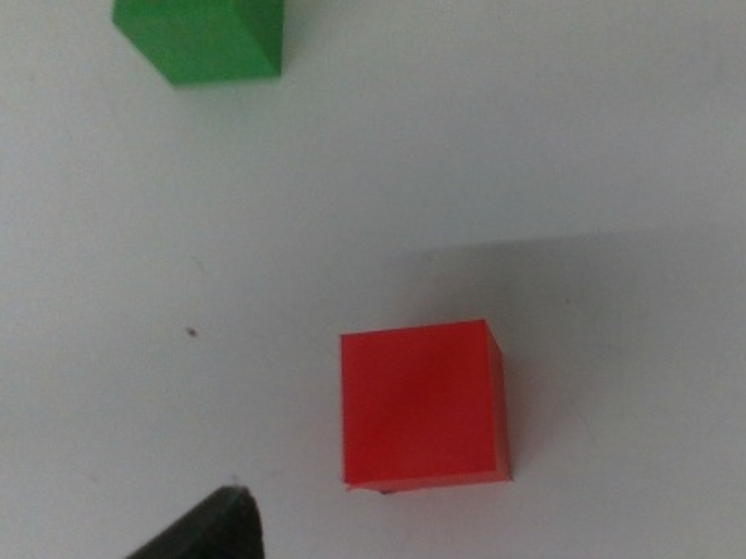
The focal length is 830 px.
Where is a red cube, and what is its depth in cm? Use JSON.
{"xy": [425, 440], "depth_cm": 25.7}
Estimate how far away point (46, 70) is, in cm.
39.2
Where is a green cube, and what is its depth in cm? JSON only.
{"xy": [208, 39], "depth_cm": 33.7}
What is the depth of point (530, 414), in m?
0.312
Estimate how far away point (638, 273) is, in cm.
32.0
